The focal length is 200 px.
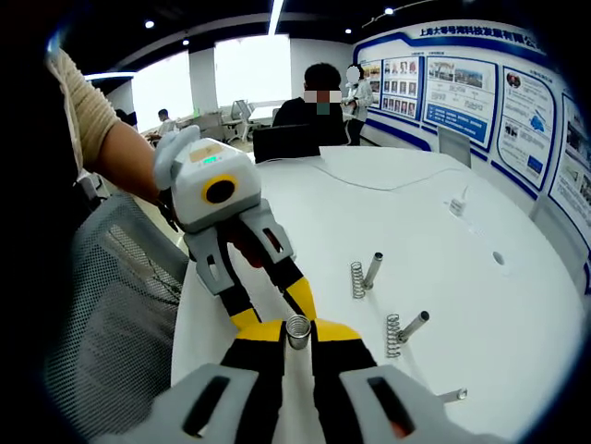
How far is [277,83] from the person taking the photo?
3.411 m

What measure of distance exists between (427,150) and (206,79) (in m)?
4.532

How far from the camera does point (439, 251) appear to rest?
0.281 metres

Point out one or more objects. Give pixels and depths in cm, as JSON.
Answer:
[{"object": "spring", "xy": [297, 330], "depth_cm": 11.6}]

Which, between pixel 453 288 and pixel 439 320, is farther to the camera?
pixel 453 288

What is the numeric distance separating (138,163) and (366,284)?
0.346m

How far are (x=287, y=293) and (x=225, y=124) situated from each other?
182.76 inches

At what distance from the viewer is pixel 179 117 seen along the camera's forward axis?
3.339 meters

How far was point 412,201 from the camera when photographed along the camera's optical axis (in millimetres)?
409

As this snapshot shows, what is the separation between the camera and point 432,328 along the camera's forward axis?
0.584 feet

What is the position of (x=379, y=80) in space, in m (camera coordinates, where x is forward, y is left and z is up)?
(2.644, -1.518, 2.777)

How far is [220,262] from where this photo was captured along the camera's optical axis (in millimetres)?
153

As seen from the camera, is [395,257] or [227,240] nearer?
[227,240]

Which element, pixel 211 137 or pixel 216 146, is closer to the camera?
pixel 216 146

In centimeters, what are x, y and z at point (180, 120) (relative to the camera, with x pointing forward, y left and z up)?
(334.7, 270.6, 247.4)

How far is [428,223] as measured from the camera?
343 mm

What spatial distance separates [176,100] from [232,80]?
4.485ft

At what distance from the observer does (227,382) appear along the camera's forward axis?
0.149ft
